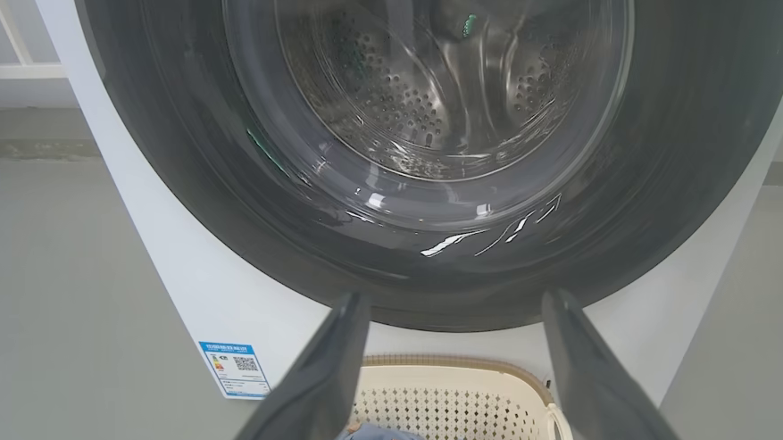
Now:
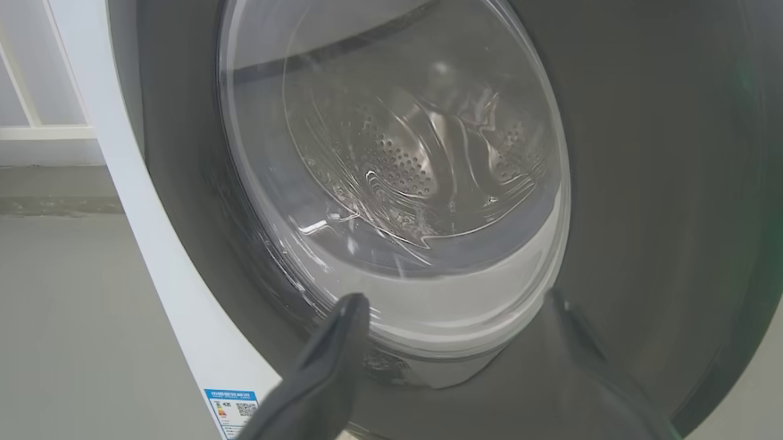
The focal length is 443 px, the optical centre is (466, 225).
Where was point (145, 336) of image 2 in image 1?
[143, 285]
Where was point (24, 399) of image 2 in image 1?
[20, 346]
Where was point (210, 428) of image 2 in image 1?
[209, 380]
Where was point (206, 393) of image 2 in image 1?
[201, 345]
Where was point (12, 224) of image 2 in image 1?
[9, 168]
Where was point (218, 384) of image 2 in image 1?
[214, 338]
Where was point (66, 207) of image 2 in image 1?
[62, 151]
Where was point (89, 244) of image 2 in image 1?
[87, 190]
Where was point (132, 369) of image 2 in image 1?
[130, 317]
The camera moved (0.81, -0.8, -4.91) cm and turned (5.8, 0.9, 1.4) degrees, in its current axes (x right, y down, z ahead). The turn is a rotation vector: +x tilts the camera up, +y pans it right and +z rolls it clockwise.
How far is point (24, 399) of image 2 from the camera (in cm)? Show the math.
In image 1: (20, 346)
Lens distortion: too large to triangulate
Depth ≈ 65.5 cm
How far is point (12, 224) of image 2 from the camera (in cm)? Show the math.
In image 1: (9, 168)
Lens distortion: too large to triangulate
Depth ≈ 115.7 cm
